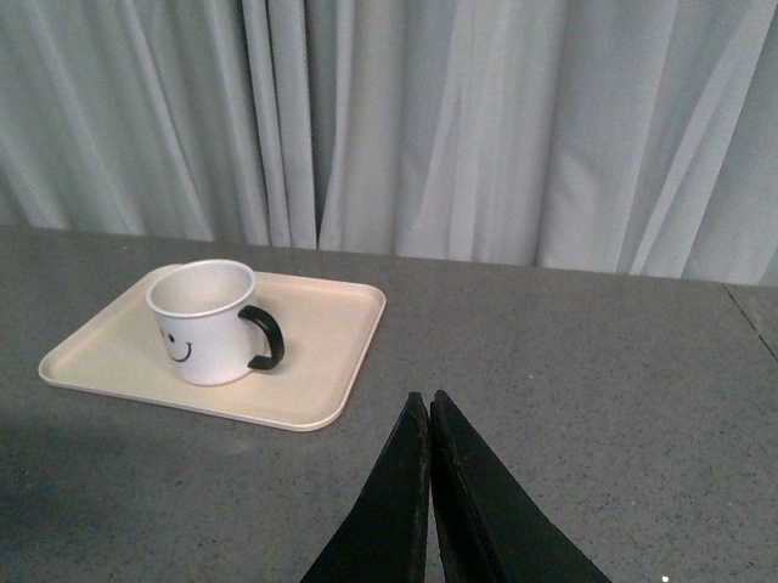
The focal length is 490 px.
Question: width of the mug at (x=201, y=322)? Tell me briefly.
Answer: 0.084 metres or so.

Question: Depth estimate for the mug at (x=201, y=322), please. Tell me briefly.
Answer: Somewhere near 0.400 metres.

Question: Along whichever side is longest, how long is the mug at (x=201, y=322)? Tell me briefly.
Answer: It's about 0.121 metres long.

